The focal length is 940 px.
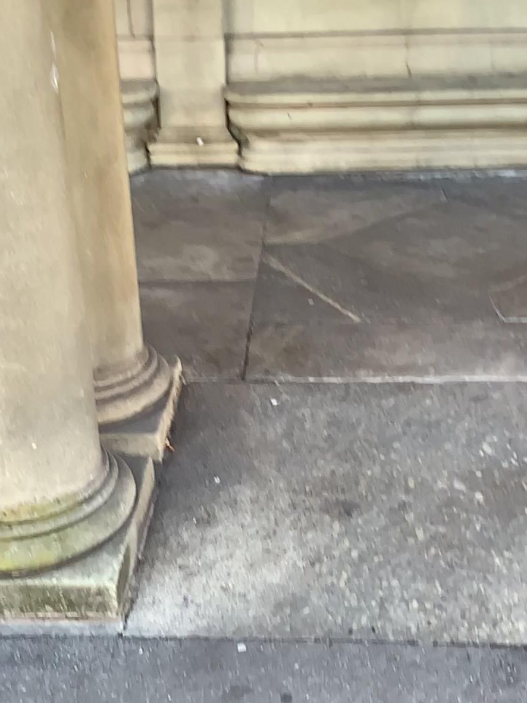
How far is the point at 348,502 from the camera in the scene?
8.58 feet

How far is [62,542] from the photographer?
2.20 m

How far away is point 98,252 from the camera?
240 centimetres

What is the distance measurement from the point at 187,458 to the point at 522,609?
1.09m

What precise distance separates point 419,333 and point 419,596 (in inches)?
61.0

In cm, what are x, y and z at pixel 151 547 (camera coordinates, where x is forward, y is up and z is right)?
(244, -51, -29)

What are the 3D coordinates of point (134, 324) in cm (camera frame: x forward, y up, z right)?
(286, 8, -39)

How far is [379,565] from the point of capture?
237 cm

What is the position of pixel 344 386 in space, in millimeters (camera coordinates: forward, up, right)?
(3246, -121, 276)

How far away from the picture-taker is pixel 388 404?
3.13 metres

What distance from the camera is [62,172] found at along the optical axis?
2.03 meters

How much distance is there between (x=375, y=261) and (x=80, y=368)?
2.49 metres

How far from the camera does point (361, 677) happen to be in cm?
202

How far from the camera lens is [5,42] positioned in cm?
180

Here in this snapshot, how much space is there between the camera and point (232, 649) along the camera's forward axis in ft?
6.88
